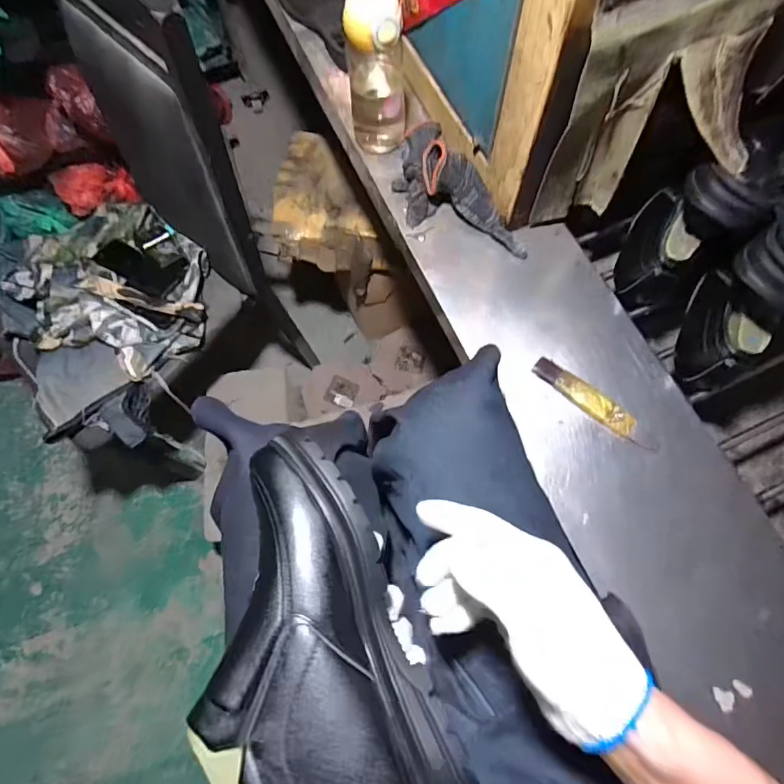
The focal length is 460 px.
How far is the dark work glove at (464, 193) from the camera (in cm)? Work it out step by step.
Opposite edges: (434, 122), (514, 256)
True size across the view ≈ 21.1 cm
Size in pixels = √((514 − 434)² + (256 − 122)²) = 156 px
Depth = focal length × true size / size in pixels = 460 × 21.1 / 156 = 62.2 cm
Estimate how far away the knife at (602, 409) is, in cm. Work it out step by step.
Opposite edges: (536, 362), (657, 449)
True size across the view ≈ 17.7 cm
Size in pixels = √((657 − 536)² + (449 − 362)²) = 149 px
Depth = focal length × true size / size in pixels = 460 × 17.7 / 149 = 54.6 cm
